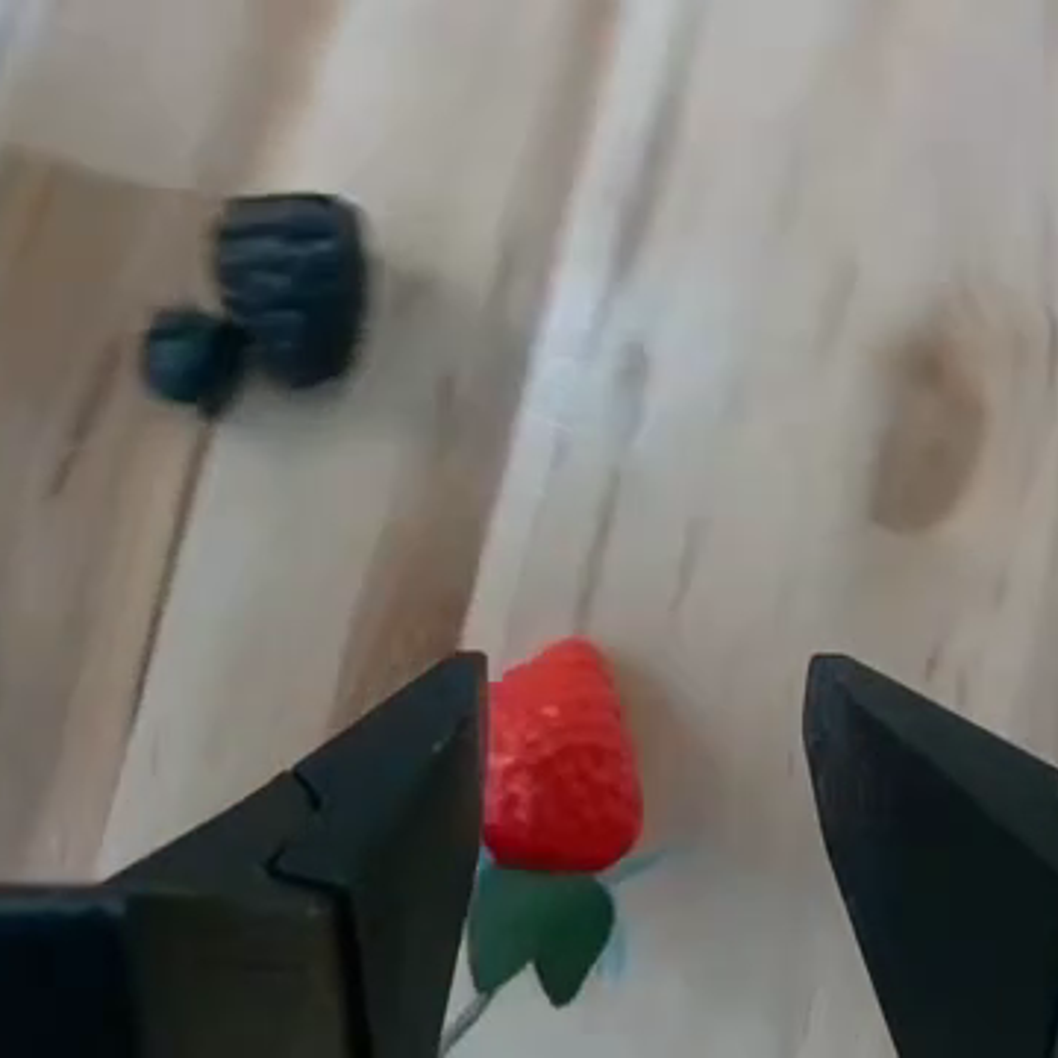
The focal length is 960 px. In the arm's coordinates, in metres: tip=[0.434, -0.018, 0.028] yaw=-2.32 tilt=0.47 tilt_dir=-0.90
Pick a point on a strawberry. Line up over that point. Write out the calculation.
Strawberry: pixel (562, 803)
Going straight down, the gripper lands at: (630, 693)
Offset right in the image ≈ -0.012 m
Offset up in the image ≈ -0.012 m
Image right, in the arm's axes = (cos(yaw), sin(yaw)) = (cos(-2.32), sin(-2.32)) = (-0.681, -0.732)
Image up, in the arm's axes = (-sin(yaw), cos(yaw)) = (0.732, -0.681)
Move = offset right × image right + offset up × image up = -0.012 × (-0.681, -0.732) + (-0.012) × (0.732, -0.681) = (-0.001, 0.017) m
Target = tip + move = (0.434, -0.018) + (-0.001, 0.017) = (0.433, -0.001) m
Distance to move = √((-0.001)² + 0.017²) = 0.017 m
Already lined up (within 0.02 m)? 0.017 < 0.02, so yes
